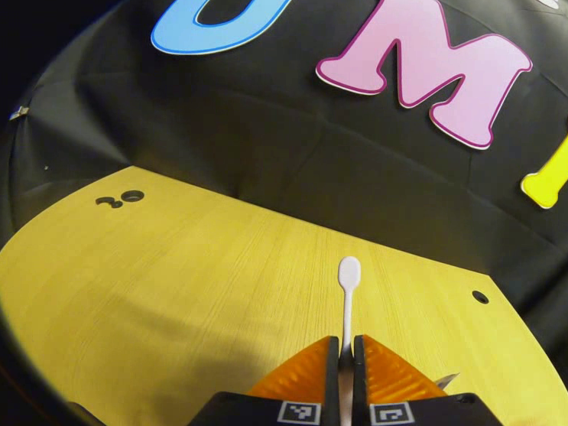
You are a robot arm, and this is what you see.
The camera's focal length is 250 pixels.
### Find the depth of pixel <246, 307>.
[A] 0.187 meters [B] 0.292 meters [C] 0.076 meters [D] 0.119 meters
[B]

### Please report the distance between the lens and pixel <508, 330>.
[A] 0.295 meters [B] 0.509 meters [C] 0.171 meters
[A]

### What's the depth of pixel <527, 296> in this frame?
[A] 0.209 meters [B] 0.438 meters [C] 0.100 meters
[B]

